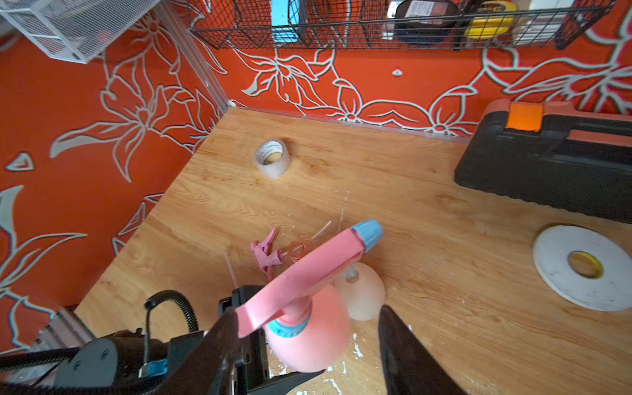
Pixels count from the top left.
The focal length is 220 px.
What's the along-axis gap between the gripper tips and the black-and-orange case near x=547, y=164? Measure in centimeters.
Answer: 25 centimetres
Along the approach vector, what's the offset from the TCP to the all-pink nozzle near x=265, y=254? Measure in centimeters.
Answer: 32 centimetres
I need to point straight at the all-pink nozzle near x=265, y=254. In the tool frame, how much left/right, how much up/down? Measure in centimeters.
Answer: left by 10 centimetres; down by 24 centimetres
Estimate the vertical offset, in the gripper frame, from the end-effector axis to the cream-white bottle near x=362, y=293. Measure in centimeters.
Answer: down by 17 centimetres
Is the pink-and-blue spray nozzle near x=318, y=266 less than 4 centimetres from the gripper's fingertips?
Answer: yes
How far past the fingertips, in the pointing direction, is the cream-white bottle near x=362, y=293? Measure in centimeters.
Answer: 15 centimetres
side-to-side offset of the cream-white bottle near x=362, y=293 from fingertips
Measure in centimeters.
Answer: right by 7 centimetres
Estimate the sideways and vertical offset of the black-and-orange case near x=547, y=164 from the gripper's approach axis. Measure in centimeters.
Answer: right by 35 centimetres; down by 2 centimetres
